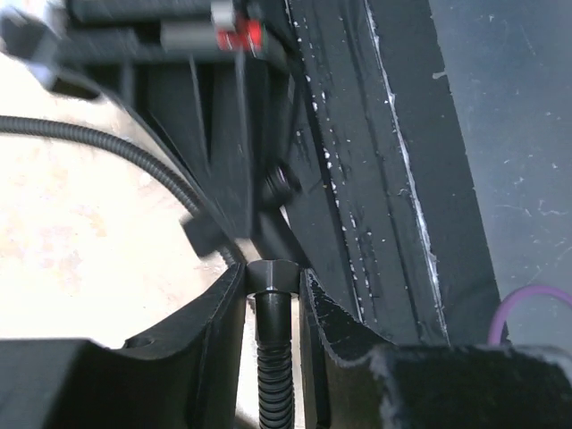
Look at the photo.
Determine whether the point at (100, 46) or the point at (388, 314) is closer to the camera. the point at (100, 46)
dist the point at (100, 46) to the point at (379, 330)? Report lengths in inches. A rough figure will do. about 10 inches
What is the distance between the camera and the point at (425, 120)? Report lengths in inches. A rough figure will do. about 11 inches
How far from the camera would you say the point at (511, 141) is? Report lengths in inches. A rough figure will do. about 11 inches
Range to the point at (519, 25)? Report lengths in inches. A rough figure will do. about 11 inches
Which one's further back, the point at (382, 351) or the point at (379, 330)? the point at (379, 330)
